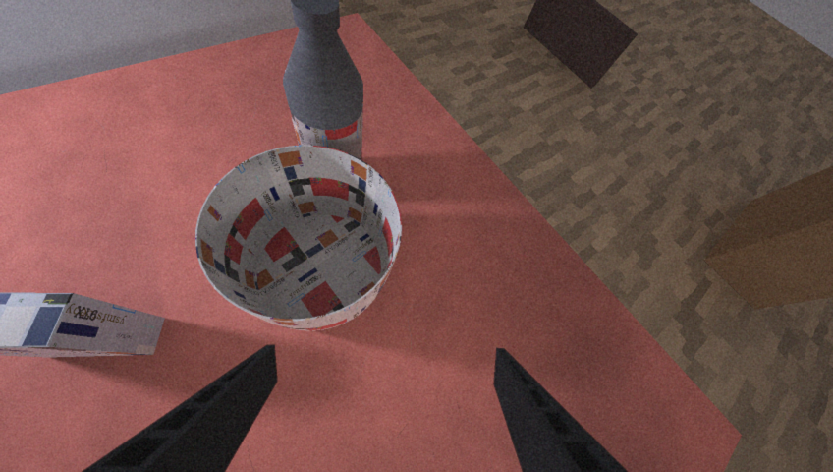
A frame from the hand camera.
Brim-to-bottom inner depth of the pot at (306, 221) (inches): 4.2
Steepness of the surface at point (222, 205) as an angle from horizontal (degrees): 90
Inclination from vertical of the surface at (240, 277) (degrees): 5
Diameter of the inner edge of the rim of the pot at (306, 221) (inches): 5.5
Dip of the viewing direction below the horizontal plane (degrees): 64
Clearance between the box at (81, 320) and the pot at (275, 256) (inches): 2.9
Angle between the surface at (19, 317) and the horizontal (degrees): 0
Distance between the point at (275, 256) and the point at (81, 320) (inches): 5.5
